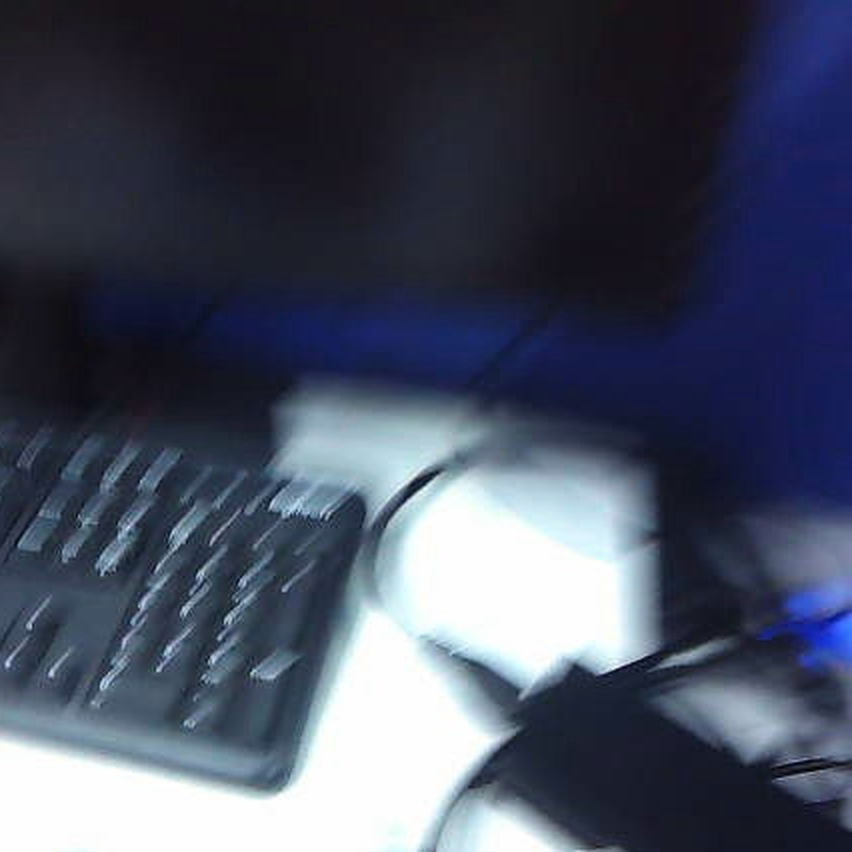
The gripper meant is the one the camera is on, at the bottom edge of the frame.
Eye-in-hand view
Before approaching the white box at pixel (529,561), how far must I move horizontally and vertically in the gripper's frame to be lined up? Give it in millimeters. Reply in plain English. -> In the end effector's frame, pointing the fingers straight at the white box at pixel (529,561) calls for a shift of 104 millimeters to the right and 181 millimeters down.
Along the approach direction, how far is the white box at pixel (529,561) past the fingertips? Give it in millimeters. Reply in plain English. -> The remaining forward travel before the fingers are even with the white box at pixel (529,561) is 291 millimeters.
